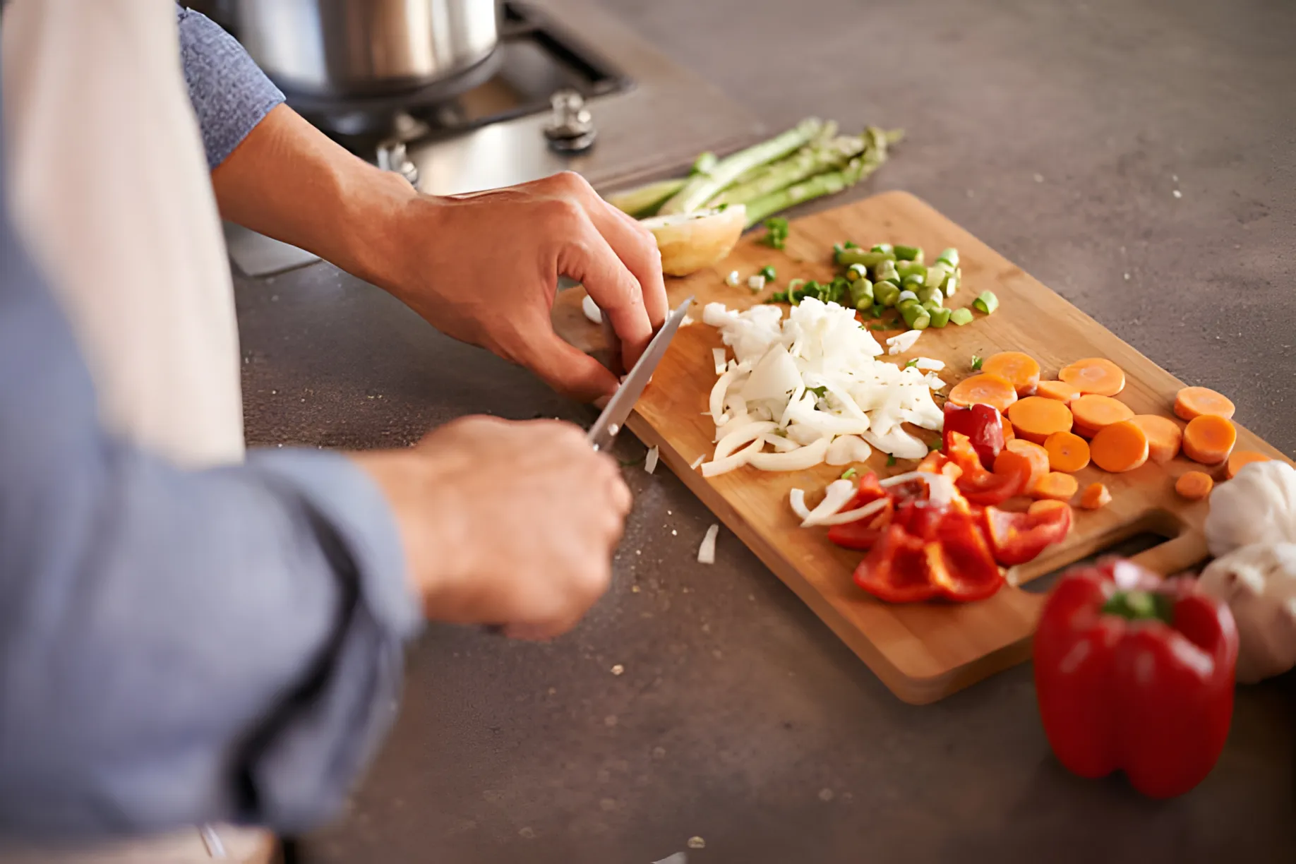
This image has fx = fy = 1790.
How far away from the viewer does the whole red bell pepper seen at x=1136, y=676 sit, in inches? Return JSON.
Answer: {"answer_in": 27.6}
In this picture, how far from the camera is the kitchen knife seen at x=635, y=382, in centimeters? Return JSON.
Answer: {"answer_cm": 87.6}
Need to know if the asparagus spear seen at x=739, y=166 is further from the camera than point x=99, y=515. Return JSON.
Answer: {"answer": true}
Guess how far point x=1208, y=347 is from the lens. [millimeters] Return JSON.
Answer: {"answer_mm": 957}
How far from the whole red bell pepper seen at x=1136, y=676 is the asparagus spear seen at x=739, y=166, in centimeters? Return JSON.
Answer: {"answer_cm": 49.1}
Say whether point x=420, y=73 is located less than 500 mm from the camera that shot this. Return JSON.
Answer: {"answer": false}
